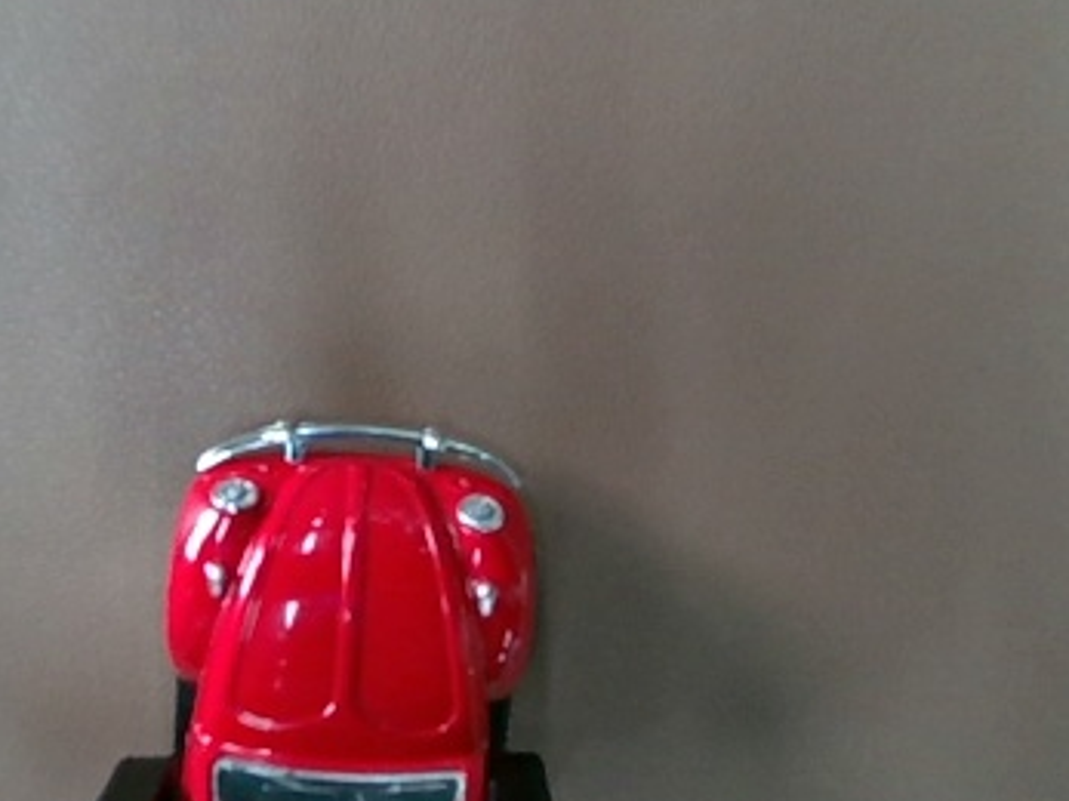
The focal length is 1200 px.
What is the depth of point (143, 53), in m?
0.152
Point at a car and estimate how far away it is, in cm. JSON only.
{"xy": [352, 562], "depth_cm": 13.9}
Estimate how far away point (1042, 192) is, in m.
0.159
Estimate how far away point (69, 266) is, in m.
0.155
